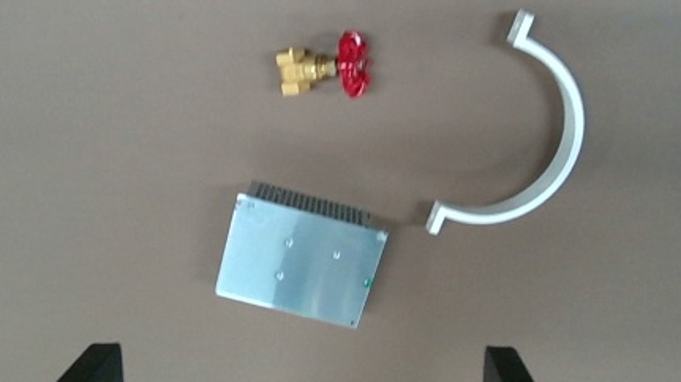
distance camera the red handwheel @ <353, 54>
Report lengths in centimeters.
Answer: 46.8
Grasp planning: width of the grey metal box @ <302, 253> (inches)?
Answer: 5.1
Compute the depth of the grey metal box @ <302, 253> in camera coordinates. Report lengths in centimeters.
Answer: 52.2
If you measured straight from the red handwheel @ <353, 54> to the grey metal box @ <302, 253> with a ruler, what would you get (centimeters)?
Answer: 17.5
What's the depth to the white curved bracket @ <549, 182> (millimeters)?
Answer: 517
